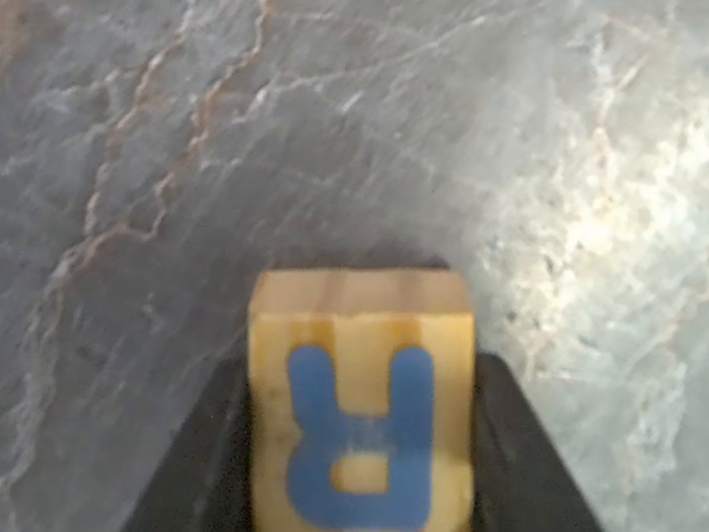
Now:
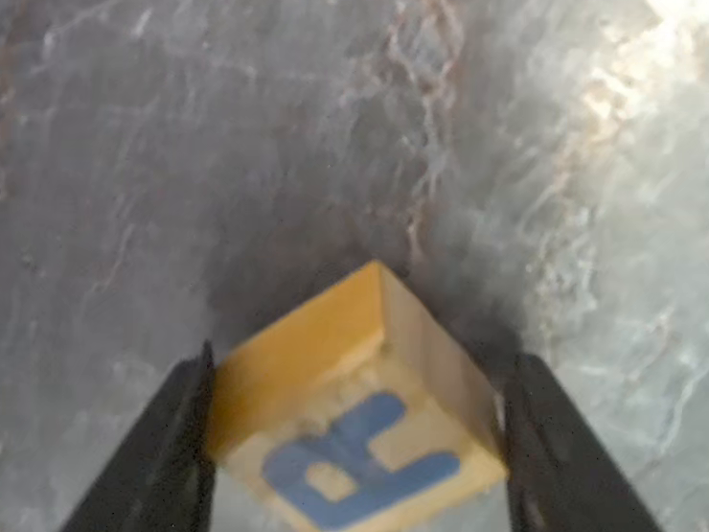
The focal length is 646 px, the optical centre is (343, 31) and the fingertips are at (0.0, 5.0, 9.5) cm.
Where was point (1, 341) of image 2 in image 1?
[77, 399]
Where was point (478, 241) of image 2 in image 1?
[587, 377]
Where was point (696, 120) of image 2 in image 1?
out of view
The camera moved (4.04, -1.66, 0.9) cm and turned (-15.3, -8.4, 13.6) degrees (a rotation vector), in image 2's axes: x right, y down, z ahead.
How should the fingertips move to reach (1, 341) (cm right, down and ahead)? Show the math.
In image 1: (77, 399)
Lens distortion: small
With the camera's turn undone = (77, 399) rotated by (15.3, 8.4, -13.6) degrees = (265, 222)
Disparity in x = 265 - 1 = 264 px
Pixels from centre = 265 - 343 = -78 px
Depth = (focal length × move right - pixels from centre × move ahead) / disparity = (646 × 4.04 - (-78) × 0.9) / 264 = (2609.84 - (-70.2)) / 264 = 2680.04 / 264 = 10.2 cm
Right of the camera ≈ -5.4 cm
Down from the camera ≈ 4.6 cm
From the fingertips = (right, down, depth) - fingertips = (-5.4, 4.6, 10.2) - (0.0, 5.0, 9.5) = (-5.4, -0.4, 0.7) cm
Would closing now pinch that exact spot? no
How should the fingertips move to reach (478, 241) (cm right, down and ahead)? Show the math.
In image 1: (587, 377)
Lens distortion: small
With the camera's turn undone = (587, 377) rotated by (15.3, 8.4, -13.6) degrees = (729, 122)
Disparity in x = 729 - 478 = 251 px
Pixels from centre = 729 - 343 = 386 px
Depth = (focal length × move right - pixels from centre × move ahead) / disparity = (646 × 4.04 - 386 × 0.9) / 251 = (2609.84 - 347.4) / 251 = 2262.44 / 251 = 9.0 cm
Right of the camera ≈ 1.9 cm
Down from the camera ≈ 2.7 cm
From the fingertips = (right, down, depth) - fingertips = (1.9, 2.7, 9.0) - (0.0, 5.0, 9.5) = (1.9, -2.3, -0.5) cm
Would closing now pinch that exact spot? no
